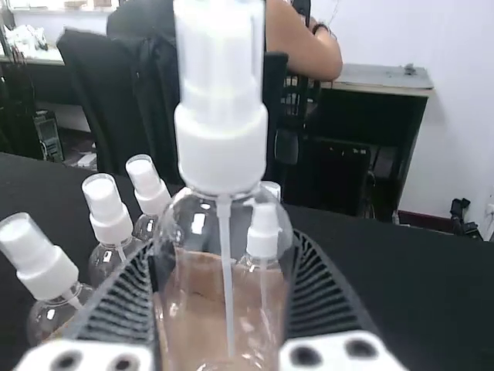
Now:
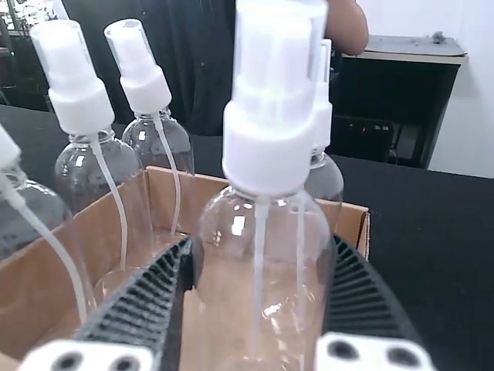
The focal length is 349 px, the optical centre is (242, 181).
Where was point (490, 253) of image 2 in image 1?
[414, 301]
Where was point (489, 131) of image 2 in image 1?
[458, 156]
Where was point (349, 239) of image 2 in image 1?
hidden
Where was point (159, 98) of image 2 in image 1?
[161, 201]
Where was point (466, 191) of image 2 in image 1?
[404, 244]
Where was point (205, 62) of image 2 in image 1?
hidden
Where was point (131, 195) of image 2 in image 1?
hidden
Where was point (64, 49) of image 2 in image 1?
[103, 193]
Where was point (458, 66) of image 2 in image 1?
[427, 98]
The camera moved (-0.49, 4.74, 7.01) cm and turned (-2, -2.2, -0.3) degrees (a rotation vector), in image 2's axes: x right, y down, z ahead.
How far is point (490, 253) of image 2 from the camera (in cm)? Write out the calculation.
Match in image 1: (414, 301)
Lens distortion: small
Corrected for the turn = (414, 301) rotated by (2, 2.2, 0.3) degrees = (428, 291)
Parallax in x = 428 − 490 = -62 px
Pixels from centre = 428 − 242 = 186 px
Depth = (focal length × move right − pixels from centre × move ahead) / parallax = (349 × (-0.49) − 186 × 7.01) / (-62) = (-171.01 − 1303.86) / (-62) = -1474.87 / (-62) = 23.8 cm
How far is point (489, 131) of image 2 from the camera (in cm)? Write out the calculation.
Match in image 1: (458, 156)
Lens distortion: small
Corrected for the turn = (458, 156) rotated by (2, 2.2, 0.3) degrees = (478, 144)
Parallax in y = 144 − 131 = 13 px
Pixels from centre = 144 − 181 = -37 px
Depth = (focal length × move down − pixels from centre × move ahead) / parallax = (349 × 4.74 − (-37) × 7.01) / 13 = (1654.26 − (-259.37)) / 13 = 1913.63 / 13 = 147.2 cm
